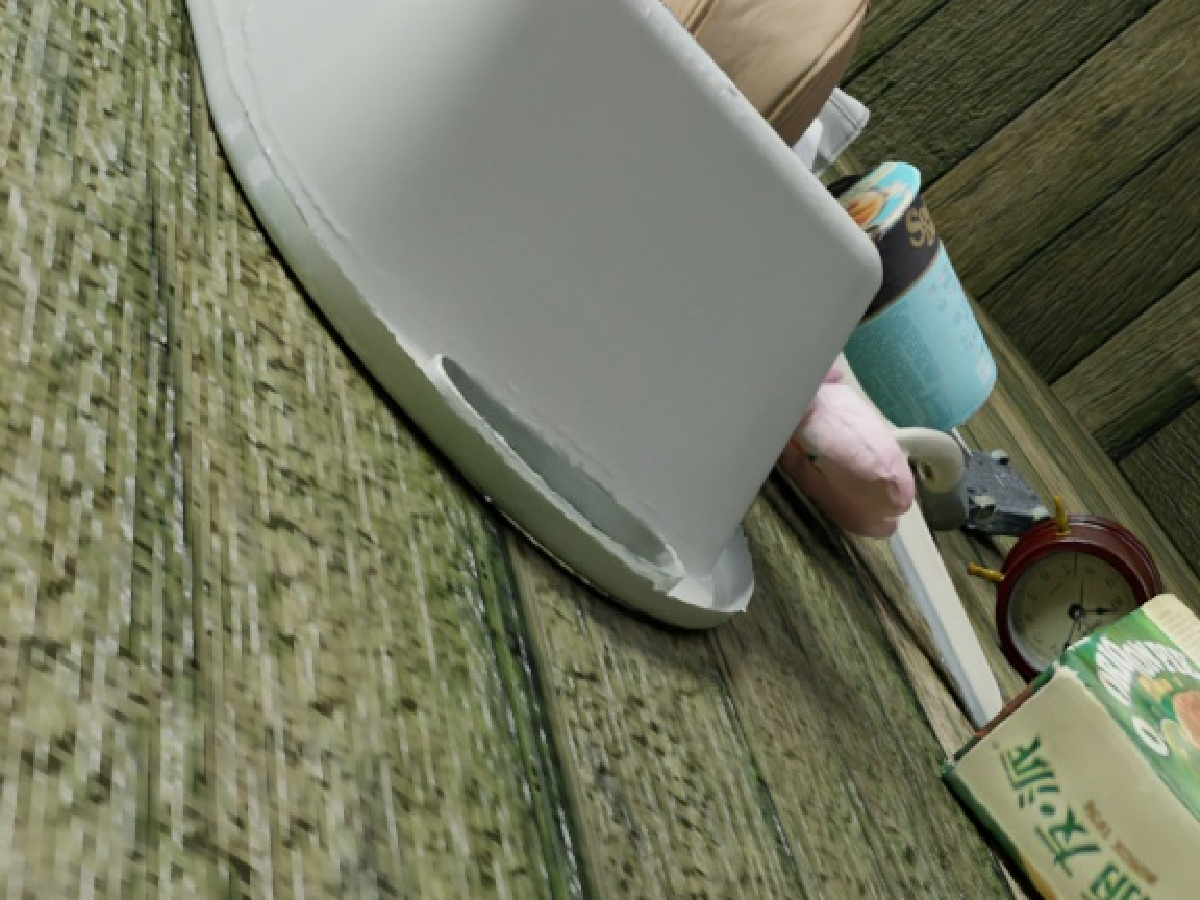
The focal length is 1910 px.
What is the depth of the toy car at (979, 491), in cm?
112.8
